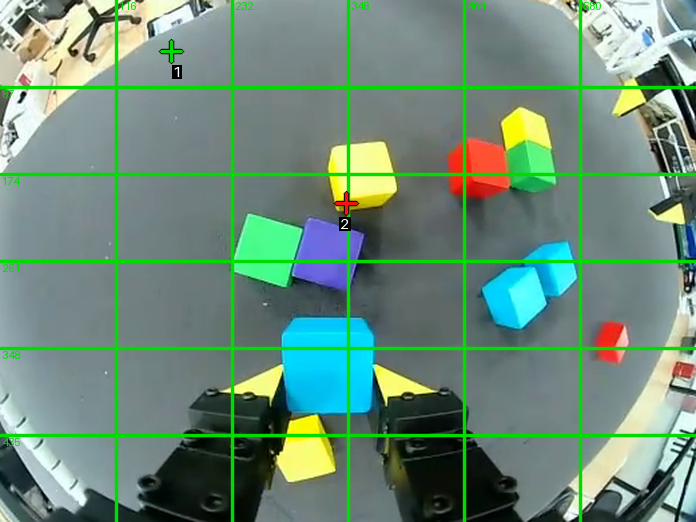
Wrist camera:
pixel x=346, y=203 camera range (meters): 0.15
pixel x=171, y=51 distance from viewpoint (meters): 0.16
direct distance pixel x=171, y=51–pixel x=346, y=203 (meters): 0.22
